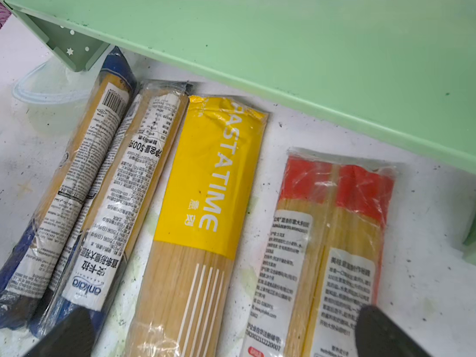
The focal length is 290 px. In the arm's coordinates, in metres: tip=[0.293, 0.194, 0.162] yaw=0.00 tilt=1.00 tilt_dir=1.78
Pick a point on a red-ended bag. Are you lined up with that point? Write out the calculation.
Red-ended bag: at (324, 241)
Going straight down, the gripper lands at: (278, 323)
Offset right in the image ≈ 0.038 m
Offset up in the image ≈ 0.049 m
Image right, in the arm's axes = (cos(yaw), sin(yaw)) = (cos(0.00), sin(0.00)) = (1.000, 0.000)
Image up, in the arm's axes = (-sin(yaw), cos(yaw)) = (0.000, 1.000)
Move = offset right * image right + offset up * image up = 0.038 * (1.000, 0.000) + 0.049 * (0.000, 1.000) = (0.038, 0.049) m
Goal = tip + move = (0.293, 0.194) + (0.038, 0.049) = (0.331, 0.243) m
Distance to move = sqrt(0.038^2 + 0.049^2) = 0.062 m
Lined up (within 0.02 m)? 0.062 >= 0.02, so no
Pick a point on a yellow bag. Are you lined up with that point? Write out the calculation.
Yellow bag: at (199, 205)
Going straight down, the gripper lands at: (278, 323)
Offset right in the image ≈ -0.060 m
Offset up in the image ≈ 0.085 m
Image right, in the arm's axes = (cos(yaw), sin(yaw)) = (cos(0.00), sin(0.00)) = (1.000, 0.000)
Image up, in the arm's axes = (-sin(yaw), cos(yaw)) = (0.000, 1.000)
Move = offset right * image right + offset up * image up = -0.060 * (1.000, 0.000) + 0.085 * (0.000, 1.000) = (-0.060, 0.085) m
Goal = tip + move = (0.293, 0.194) + (-0.060, 0.085) = (0.233, 0.279) m
Distance to move = sqrt((-0.060)^2 + 0.085^2) = 0.104 m
Lined up (within 0.02 m)? 0.104 >= 0.02, so no
